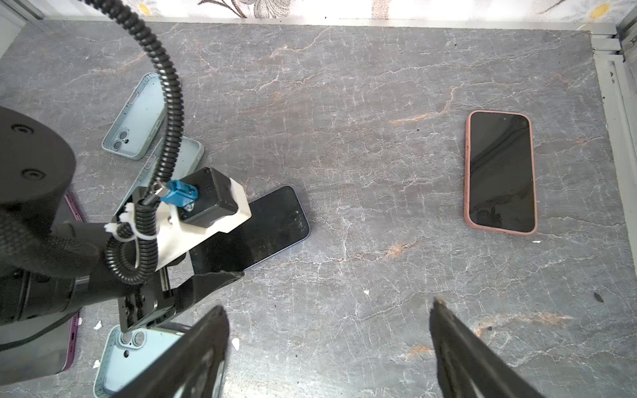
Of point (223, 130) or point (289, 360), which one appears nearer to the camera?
point (289, 360)

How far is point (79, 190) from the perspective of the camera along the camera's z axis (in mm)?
357

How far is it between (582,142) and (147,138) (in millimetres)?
619

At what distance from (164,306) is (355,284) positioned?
0.614ft

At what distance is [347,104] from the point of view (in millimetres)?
344

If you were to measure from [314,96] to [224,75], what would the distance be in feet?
0.56

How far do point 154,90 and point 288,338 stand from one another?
0.44 meters

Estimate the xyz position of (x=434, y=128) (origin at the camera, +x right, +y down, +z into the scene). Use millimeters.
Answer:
(150, -81, 316)

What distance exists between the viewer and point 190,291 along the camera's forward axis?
0.628 feet

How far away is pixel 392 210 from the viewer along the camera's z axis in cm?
28.9

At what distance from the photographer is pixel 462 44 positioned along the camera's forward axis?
1.155ft

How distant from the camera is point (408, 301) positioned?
257 millimetres

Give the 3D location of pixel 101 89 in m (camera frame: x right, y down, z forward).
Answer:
(-0.420, -0.176, 0.418)

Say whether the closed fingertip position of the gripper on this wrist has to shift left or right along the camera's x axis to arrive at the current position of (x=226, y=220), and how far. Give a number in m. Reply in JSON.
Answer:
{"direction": "left", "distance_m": 0.075}

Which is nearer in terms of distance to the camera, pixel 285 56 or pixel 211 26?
pixel 285 56

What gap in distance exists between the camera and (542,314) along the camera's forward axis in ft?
0.78

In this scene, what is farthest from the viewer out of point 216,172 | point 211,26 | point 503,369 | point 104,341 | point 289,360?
point 211,26

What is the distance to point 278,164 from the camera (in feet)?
1.08

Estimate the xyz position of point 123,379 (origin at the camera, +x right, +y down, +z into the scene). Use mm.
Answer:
(-242, 209, 267)

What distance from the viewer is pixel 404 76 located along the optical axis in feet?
1.14

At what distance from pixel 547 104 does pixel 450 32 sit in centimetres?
17.4

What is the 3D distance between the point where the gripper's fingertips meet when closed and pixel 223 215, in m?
0.11

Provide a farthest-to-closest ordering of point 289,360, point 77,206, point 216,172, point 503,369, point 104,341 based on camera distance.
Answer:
point 77,206
point 104,341
point 289,360
point 216,172
point 503,369

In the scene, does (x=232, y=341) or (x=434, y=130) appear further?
(x=434, y=130)

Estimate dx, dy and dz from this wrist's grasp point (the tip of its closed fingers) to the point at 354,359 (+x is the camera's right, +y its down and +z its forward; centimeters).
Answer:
(3.1, 12.2, 15.2)

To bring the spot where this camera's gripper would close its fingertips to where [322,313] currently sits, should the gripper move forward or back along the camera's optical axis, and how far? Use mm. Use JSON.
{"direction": "forward", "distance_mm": 169}

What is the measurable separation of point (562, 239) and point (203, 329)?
359 millimetres
